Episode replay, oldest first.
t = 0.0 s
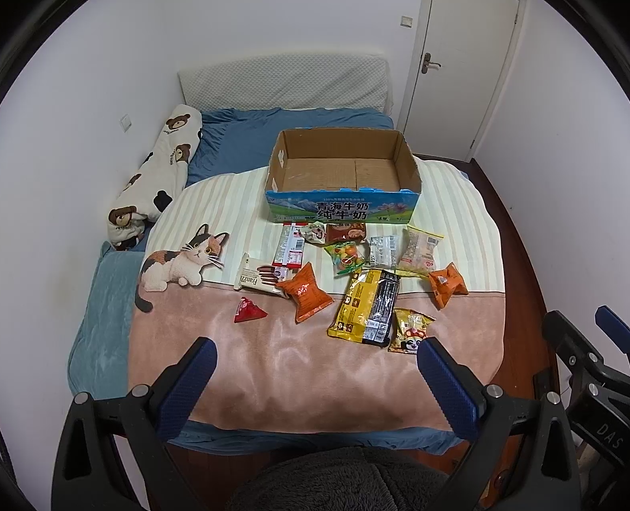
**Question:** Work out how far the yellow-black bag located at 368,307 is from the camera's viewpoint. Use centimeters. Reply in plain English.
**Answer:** Measured from the camera, the yellow-black bag located at 368,307 is 44.6 cm away.

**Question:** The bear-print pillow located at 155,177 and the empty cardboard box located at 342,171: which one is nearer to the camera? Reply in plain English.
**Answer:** The bear-print pillow located at 155,177 and the empty cardboard box located at 342,171 differ in depth, and the closer of them is the empty cardboard box.

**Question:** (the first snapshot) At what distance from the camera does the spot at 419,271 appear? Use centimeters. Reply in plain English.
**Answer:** As far as I can tell, the spot at 419,271 is 46.2 cm from the camera.

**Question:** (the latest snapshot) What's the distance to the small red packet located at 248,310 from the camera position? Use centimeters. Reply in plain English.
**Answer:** The estimated depth of the small red packet located at 248,310 from the camera is 45.9 cm.

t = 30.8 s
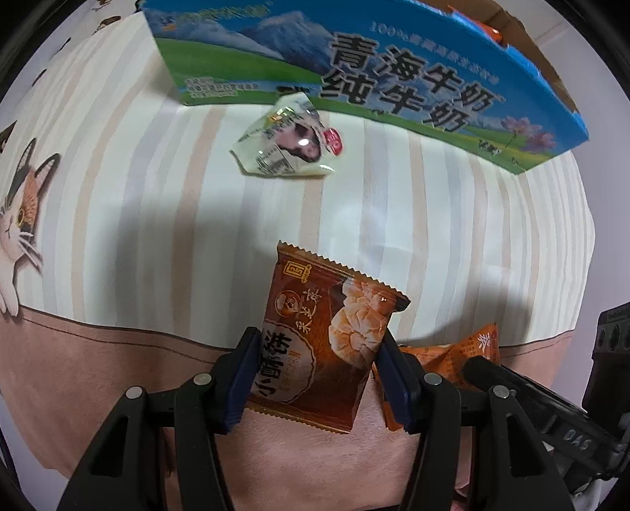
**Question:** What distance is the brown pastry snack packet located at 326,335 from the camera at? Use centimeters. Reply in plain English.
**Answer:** In camera coordinates, the brown pastry snack packet located at 326,335 has a depth of 10.2 cm.

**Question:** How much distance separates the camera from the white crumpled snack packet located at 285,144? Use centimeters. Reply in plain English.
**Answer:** The z-distance from the camera to the white crumpled snack packet located at 285,144 is 17.6 cm.

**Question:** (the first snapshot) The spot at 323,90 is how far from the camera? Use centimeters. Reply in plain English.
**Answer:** The distance from the camera to the spot at 323,90 is 143.8 cm.

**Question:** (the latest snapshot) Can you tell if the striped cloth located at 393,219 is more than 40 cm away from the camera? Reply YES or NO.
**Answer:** NO.

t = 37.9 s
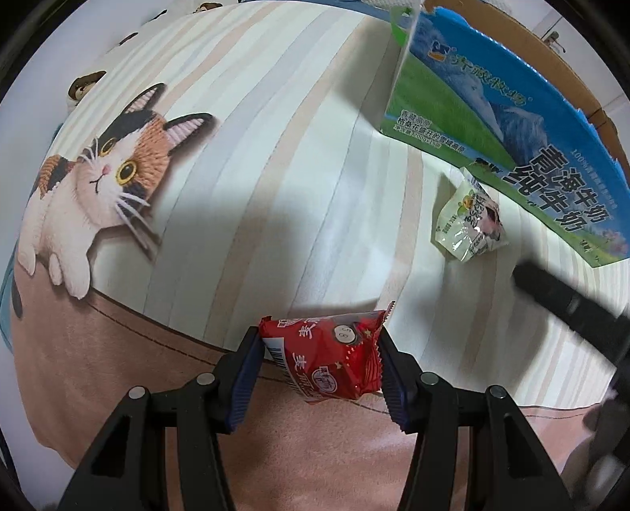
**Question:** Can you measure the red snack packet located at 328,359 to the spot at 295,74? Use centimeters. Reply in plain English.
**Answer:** The actual distance between the red snack packet located at 328,359 and the spot at 295,74 is close to 18.0 cm.

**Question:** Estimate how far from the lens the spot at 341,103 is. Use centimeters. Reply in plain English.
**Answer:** The distance between the lens and the spot at 341,103 is 14.1 cm.

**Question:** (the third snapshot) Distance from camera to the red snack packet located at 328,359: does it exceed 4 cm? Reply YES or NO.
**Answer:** YES.

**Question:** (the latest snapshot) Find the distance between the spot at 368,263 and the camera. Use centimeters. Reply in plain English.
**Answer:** The range from the camera to the spot at 368,263 is 12.5 cm.

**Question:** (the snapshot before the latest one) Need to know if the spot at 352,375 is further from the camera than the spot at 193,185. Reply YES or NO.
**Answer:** NO.

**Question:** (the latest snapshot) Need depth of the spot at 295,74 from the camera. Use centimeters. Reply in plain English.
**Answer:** The image puts the spot at 295,74 at a depth of 14.0 cm.

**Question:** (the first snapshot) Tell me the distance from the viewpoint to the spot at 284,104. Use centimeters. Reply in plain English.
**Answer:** From where the picture was taken, the spot at 284,104 is about 151.7 cm away.

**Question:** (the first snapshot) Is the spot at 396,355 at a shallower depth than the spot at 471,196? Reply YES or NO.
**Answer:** YES.

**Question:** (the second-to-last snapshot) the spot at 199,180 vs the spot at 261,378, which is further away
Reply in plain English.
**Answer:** Comparing how far the spot at 199,180 and the spot at 261,378 are from the camera, the farther is the spot at 199,180.

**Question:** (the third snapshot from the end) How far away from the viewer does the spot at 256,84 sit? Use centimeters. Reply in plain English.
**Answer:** Measured from the camera, the spot at 256,84 is 136.7 cm away.

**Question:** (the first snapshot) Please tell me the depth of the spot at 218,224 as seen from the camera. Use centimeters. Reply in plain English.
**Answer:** Measured from the camera, the spot at 218,224 is 55.4 cm away.

